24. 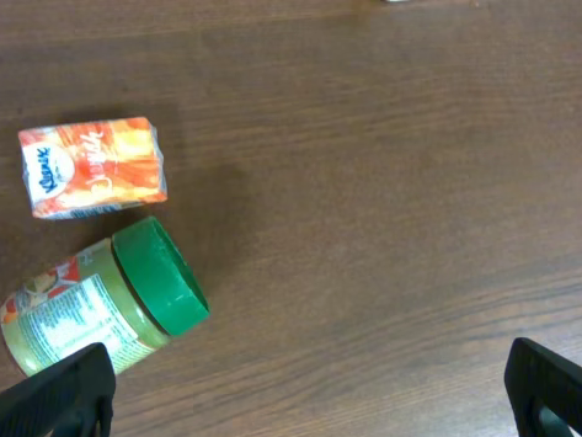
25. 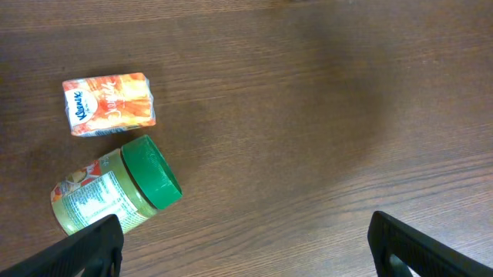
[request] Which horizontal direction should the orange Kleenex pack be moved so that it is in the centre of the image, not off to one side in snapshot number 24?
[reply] right
